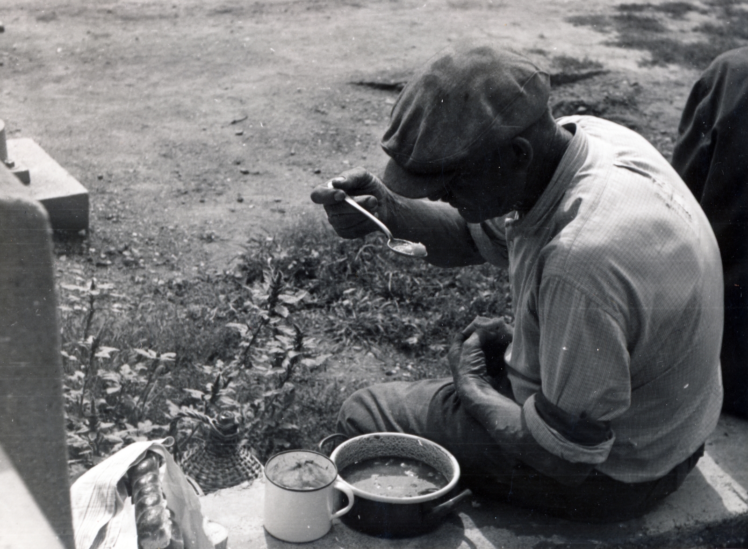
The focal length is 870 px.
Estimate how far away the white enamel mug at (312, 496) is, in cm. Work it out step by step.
Opposite edges: (308, 450), (308, 541)
Actual size ~ 25.4 cm
Size in the image = 541 - 450 = 91 px
Depth = focal length * actual size / size in the image = 870 * 25.4 / 91 = 242.8 cm
